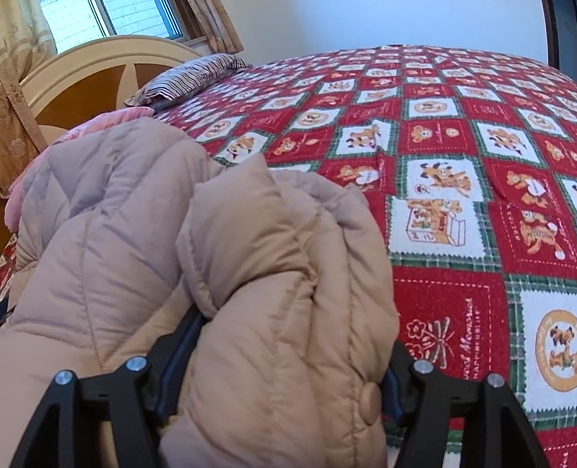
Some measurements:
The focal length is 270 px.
The point at x=504, y=220 is farther from the camera than the point at x=356, y=414 by 94 mm.
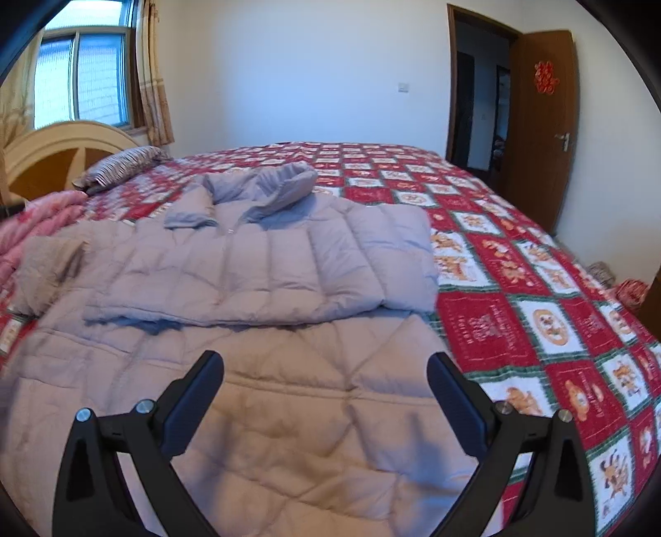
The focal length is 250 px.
The point at x=303, y=119 is farther from the camera than the point at x=298, y=169 by 1428 mm.
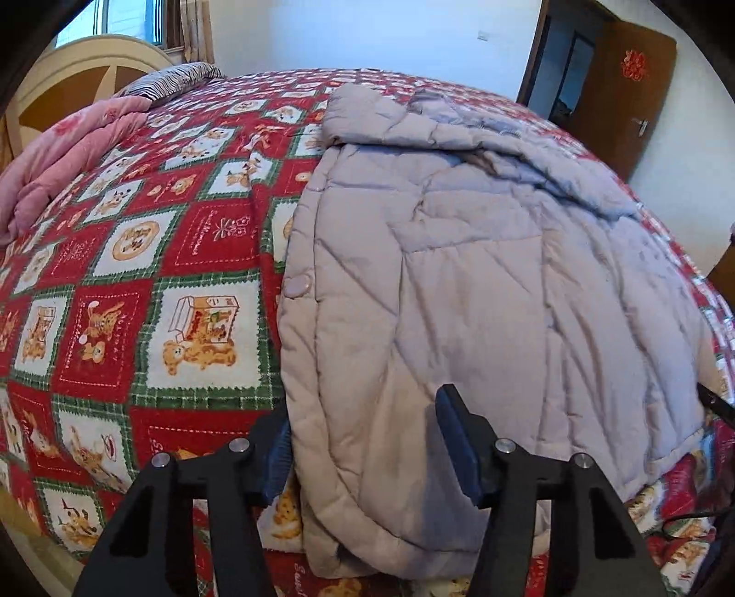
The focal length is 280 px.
The point at x=184, y=358 is farther from the camera than the point at x=168, y=435 by 25 mm.
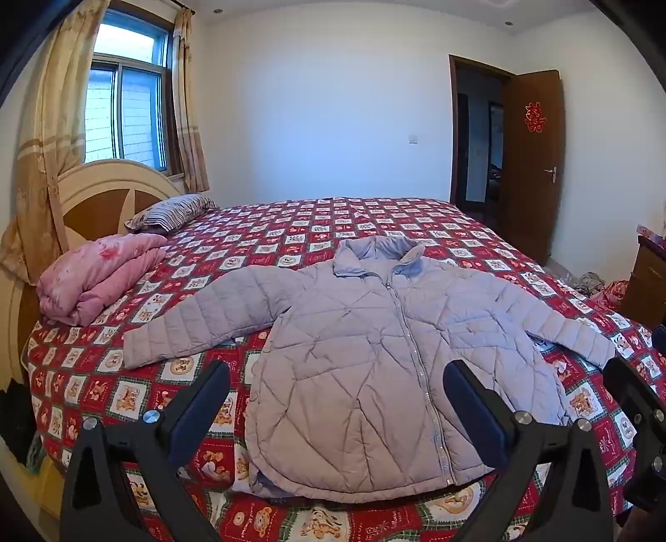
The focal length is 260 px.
The point at x=289, y=186 is farther from the camera than the point at x=268, y=364 by 1975 mm.
